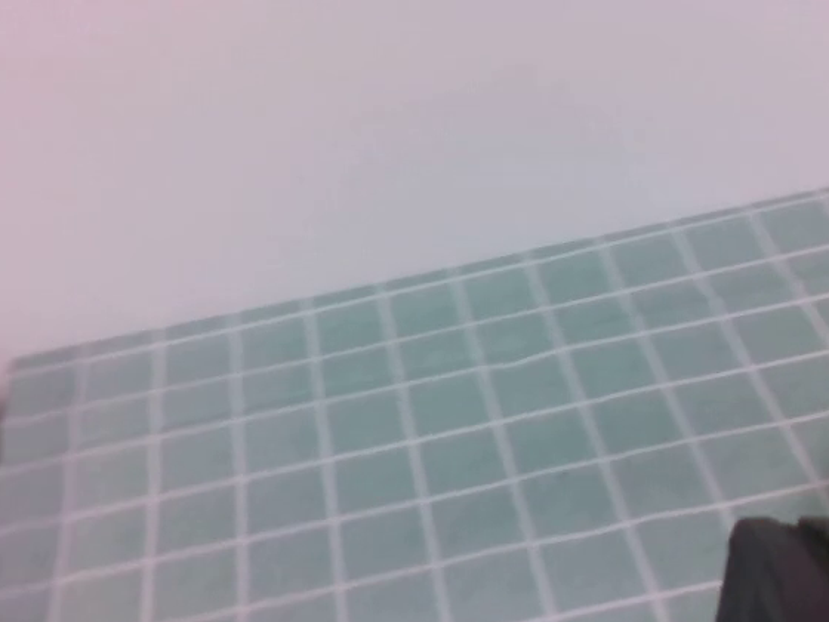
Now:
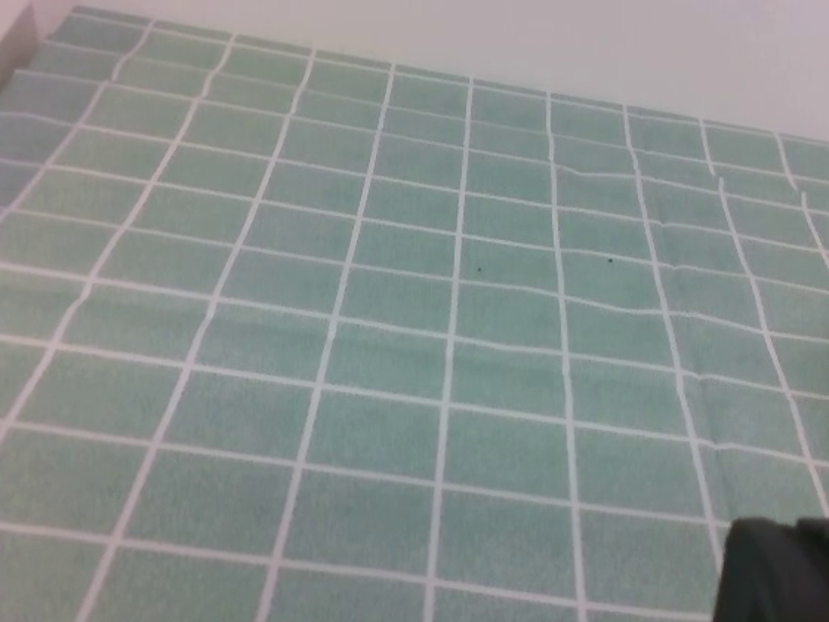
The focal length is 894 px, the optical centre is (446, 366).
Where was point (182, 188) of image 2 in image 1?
[177, 556]
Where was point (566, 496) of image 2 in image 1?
out of view
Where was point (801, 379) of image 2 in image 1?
hidden
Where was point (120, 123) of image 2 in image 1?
[99, 497]
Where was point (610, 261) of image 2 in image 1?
[564, 475]
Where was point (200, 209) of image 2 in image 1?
[200, 575]
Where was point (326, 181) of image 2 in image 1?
[294, 485]
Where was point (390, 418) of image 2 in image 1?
out of view
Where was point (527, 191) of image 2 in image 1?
[469, 415]
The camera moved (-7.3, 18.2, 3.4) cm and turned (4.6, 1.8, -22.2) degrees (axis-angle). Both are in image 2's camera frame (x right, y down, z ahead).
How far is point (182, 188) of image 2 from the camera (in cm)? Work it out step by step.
In image 1: (177, 556)
Lens distortion: small
Corrected for the turn = (177, 556) rotated by (-4.6, -1.8, 22.2) degrees = (75, 508)
Shift in y = 508 - 188 = 320 px
Pixels from centre = 508 - 366 = 142 px
Depth = (focal length * move down - pixels from centre * move ahead) / shift = (894 * 18.2 - 142 * 3.4) / 320 = (16270.8 - 482.8) / 320 = 15788 / 320 = 49.3 cm
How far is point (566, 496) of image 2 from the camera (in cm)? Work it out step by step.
In image 1: out of view, so can't triangulate
Depth by eye ≈ 35.2 cm
